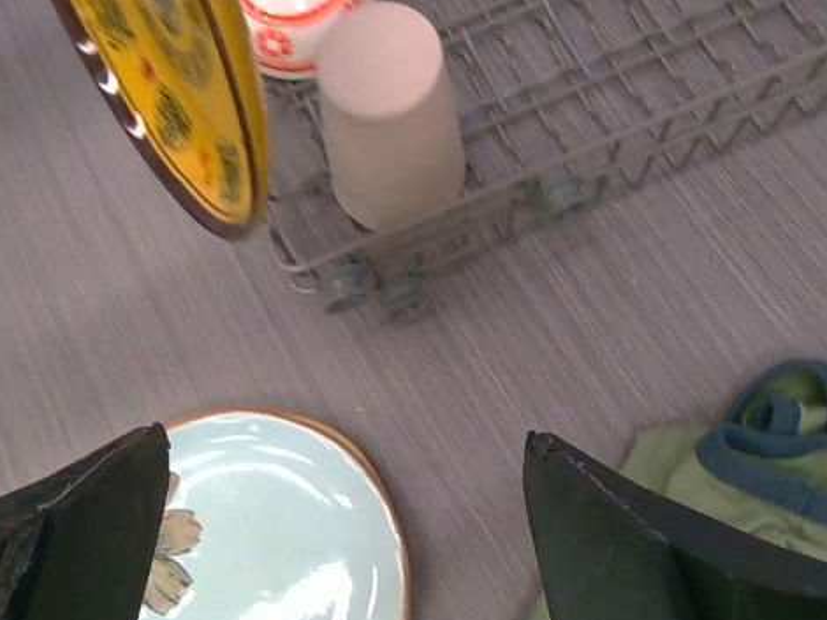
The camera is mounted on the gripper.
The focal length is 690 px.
Along the gripper's pointing direction, would the beige cup near (389, 113) lie beyond a 30cm advance?
No.
Straight-line distance, gripper fingertips to the olive-green garment near (806, 462)? Give it in centimeters.
Approximately 31.2cm.
For this frame, decide whether the end effector is aligned with the beige cup near (389, 113) to within 2.1cm.
No.
Is the yellow plate near (150, 13) on the gripper's right or left side?
Left.
Estimate depth: the yellow plate near (150, 13). Give it in centimeters.
Approximately 22.4cm.
